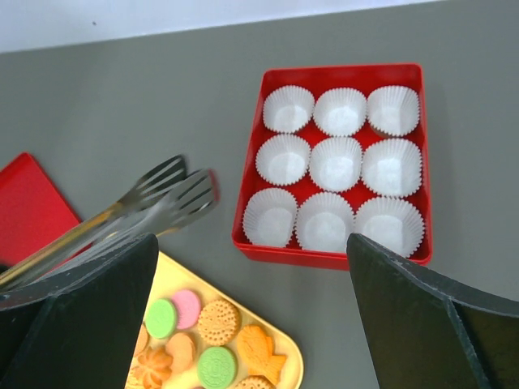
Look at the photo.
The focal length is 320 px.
Should the end effector go left or right so it's aligned with the green cookie at 160,318?
[A] left [B] right
Answer:
A
For the tray at 173,277, what's the left/right correction for the gripper?
[A] 0.103 metres to the left [B] 0.103 metres to the right
Answer:
A
What is the Euclidean distance from the gripper fingertips to the red box at 362,77?
[A] 0.538 metres [B] 0.356 metres
Answer:
B
Right or left: which way to slide the gripper toward the orange cookie at 219,320?
[A] left [B] right
Answer:
A
From the fingertips, how far forward (along the gripper axis) is the green cookie at 160,318?
[A] 0.023 metres [B] 0.048 metres [C] 0.223 metres [D] 0.104 metres
Answer:
B
